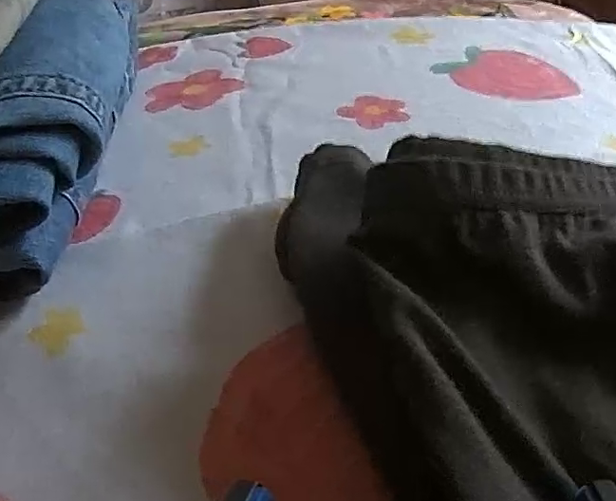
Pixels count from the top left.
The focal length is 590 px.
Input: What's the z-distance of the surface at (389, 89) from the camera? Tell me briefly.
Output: It's roughly 29.6 cm from the lens.
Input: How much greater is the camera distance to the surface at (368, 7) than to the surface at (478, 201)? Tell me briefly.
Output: 112.8 cm behind.
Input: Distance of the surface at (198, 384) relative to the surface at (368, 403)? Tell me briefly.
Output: Roughly 4.9 cm in a straight line.
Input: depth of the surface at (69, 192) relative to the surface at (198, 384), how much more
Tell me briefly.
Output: 3.8 cm.
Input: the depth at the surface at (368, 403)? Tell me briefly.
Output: Depth: 13.5 cm.
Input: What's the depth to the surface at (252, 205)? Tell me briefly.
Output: Somewhere near 22.0 cm.
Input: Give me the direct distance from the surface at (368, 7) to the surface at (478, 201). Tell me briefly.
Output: Somewhere around 126.0 cm.
